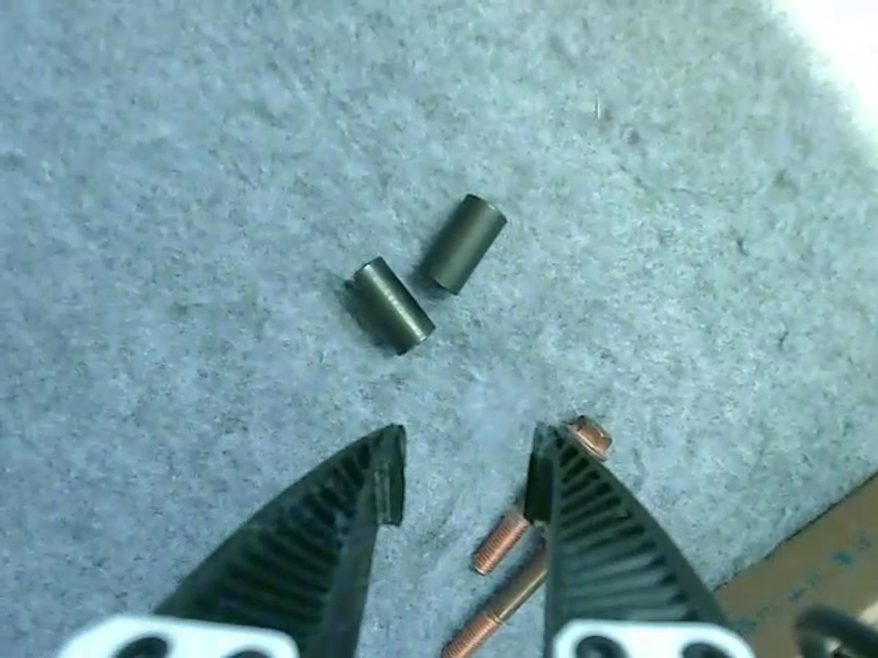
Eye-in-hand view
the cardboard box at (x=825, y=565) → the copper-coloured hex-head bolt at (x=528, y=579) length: 0.112 m.
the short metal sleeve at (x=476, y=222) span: 0.034 m.
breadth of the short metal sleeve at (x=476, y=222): 0.017 m.
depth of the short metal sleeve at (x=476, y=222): 0.223 m.
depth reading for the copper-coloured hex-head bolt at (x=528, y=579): 0.243 m.
